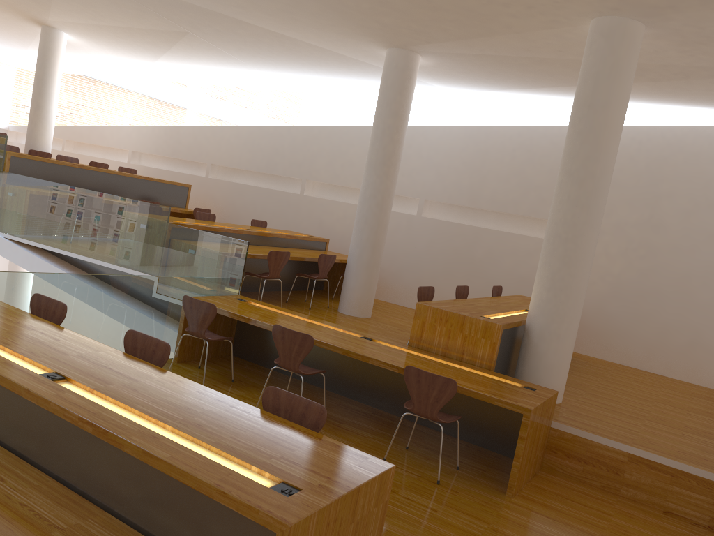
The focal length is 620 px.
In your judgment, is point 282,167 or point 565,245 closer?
point 565,245

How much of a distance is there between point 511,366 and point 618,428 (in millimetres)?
998

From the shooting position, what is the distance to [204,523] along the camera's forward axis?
7.22ft

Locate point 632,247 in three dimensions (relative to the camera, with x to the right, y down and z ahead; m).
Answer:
(3.46, -0.26, 7.78)

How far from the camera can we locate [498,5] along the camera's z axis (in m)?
5.28

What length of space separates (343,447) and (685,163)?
6.57m

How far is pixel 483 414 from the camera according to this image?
4.88 meters

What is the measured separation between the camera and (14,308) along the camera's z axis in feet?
13.2

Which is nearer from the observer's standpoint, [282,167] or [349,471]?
[349,471]

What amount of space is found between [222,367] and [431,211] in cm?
472

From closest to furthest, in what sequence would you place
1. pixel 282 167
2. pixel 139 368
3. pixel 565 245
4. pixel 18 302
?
pixel 139 368, pixel 18 302, pixel 565 245, pixel 282 167

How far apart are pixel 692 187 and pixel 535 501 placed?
5.10m

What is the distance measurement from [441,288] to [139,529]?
704 cm

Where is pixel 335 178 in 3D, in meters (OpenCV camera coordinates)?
(-0.36, -1.45, 10.03)

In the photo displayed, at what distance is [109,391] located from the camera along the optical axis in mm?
2876

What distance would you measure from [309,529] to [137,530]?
743 mm

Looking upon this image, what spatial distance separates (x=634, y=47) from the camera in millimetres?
4924

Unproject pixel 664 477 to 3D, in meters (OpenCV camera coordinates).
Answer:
(2.12, 1.45, 4.27)

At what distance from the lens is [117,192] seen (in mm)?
9381

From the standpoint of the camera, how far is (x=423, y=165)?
9242 millimetres

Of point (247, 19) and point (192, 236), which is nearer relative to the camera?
point (192, 236)

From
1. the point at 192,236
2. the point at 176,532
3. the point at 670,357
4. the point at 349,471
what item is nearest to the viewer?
the point at 176,532

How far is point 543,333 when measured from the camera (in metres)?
5.13
